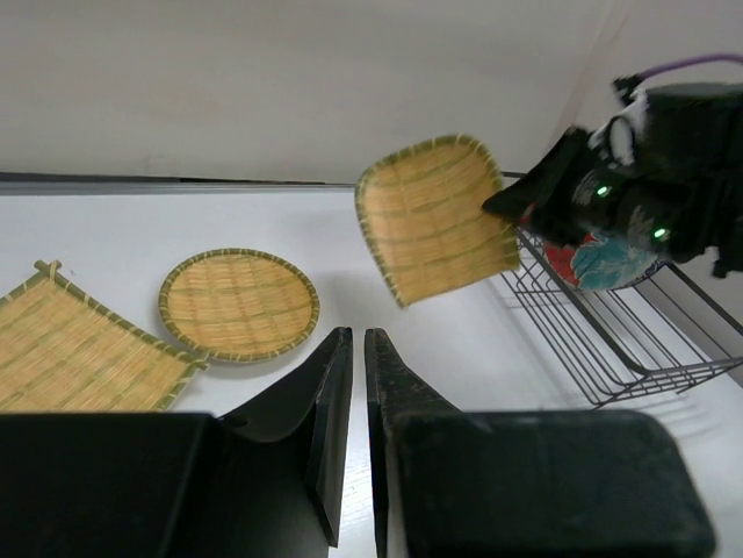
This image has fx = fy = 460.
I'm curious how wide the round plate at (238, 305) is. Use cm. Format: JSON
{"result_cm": 17.7}
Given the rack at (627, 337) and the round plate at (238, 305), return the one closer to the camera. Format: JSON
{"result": "round plate"}
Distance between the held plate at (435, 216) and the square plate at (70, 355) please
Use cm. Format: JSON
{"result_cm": 39.8}
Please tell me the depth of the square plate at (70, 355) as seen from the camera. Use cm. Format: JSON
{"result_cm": 42.9}
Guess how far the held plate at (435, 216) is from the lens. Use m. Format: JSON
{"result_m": 0.517}
